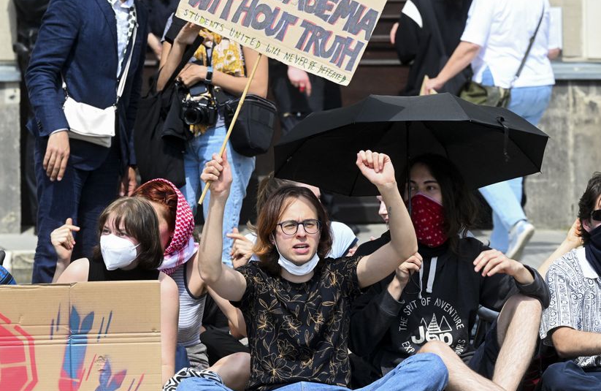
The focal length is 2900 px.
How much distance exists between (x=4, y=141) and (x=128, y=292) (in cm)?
1003

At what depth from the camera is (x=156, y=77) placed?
583 inches

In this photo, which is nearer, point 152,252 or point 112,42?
point 152,252

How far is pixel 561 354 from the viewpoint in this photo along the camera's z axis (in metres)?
11.4

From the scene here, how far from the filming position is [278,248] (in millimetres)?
11009

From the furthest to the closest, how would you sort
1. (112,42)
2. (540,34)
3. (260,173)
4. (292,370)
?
(260,173), (540,34), (112,42), (292,370)

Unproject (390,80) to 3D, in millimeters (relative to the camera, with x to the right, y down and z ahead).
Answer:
(664, -847, 21449)

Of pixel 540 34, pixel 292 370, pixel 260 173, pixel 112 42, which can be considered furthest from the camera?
pixel 260 173

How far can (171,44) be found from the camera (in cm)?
1460

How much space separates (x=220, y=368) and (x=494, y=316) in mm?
1476

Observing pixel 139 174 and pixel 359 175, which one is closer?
pixel 359 175

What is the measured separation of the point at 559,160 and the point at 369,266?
405 inches

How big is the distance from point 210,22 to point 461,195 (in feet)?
4.09

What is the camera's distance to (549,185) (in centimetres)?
2107

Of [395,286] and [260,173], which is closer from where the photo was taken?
[395,286]

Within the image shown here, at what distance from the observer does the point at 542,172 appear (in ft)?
69.0

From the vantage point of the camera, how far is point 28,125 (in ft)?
47.0

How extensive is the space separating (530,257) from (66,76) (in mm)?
5816

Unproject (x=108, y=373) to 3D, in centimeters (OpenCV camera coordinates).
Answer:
(-69, 64, 1051)

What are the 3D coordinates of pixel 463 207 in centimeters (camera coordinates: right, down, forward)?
(65, 5, 1154)

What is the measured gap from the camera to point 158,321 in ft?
34.7

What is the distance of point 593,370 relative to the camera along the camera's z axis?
11.5 meters

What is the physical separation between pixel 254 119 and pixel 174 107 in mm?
441
